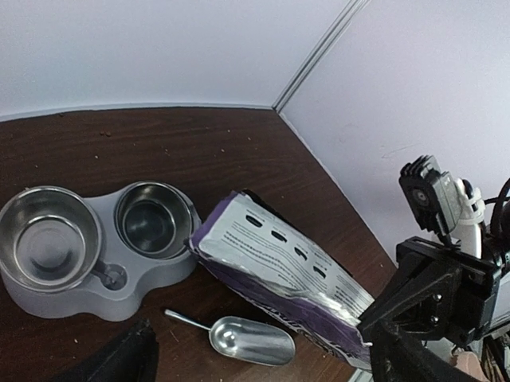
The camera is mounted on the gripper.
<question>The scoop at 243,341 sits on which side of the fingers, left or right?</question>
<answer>left</answer>
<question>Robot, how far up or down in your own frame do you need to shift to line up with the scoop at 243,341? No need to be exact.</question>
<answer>down: 211mm</answer>
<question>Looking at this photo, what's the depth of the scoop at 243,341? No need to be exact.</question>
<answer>315mm</answer>
